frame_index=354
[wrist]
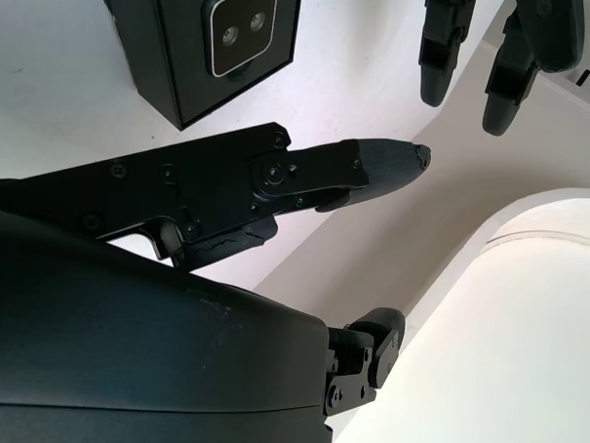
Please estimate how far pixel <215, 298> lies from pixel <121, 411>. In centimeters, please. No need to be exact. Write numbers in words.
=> Two centimetres.
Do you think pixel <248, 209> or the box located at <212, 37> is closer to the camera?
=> Pixel <248, 209>.
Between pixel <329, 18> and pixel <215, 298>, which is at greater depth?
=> Pixel <329, 18>.
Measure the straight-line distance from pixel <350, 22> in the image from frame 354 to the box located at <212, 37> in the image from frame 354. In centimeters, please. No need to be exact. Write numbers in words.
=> Twenty-one centimetres.
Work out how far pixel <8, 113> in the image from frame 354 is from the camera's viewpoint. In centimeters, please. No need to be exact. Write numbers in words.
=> Seventeen centimetres.
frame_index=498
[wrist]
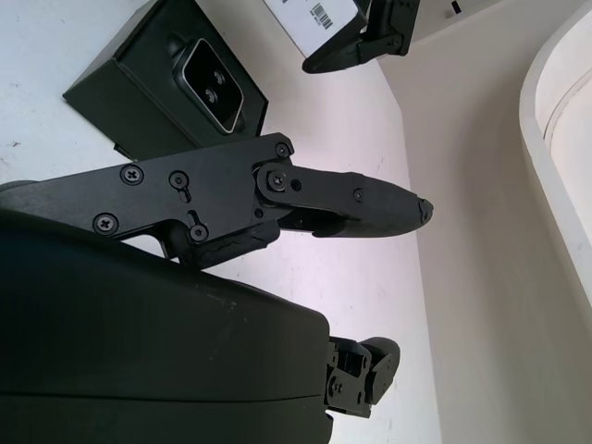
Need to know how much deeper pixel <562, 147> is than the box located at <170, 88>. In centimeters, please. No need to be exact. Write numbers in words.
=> Forty-one centimetres.
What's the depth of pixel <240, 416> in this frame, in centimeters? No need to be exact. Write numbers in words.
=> Seven centimetres.
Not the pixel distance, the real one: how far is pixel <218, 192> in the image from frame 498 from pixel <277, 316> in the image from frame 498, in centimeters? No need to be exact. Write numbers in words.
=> Three centimetres.
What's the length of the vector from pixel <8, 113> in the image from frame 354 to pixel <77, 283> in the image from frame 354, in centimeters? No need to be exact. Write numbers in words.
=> Sixteen centimetres.
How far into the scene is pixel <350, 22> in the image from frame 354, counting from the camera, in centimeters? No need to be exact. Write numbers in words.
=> Thirty-two centimetres.
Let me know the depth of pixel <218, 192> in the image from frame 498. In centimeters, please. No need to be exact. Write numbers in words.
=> Eight centimetres.
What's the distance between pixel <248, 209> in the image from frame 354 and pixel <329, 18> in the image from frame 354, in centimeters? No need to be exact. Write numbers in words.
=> Twenty-six centimetres.
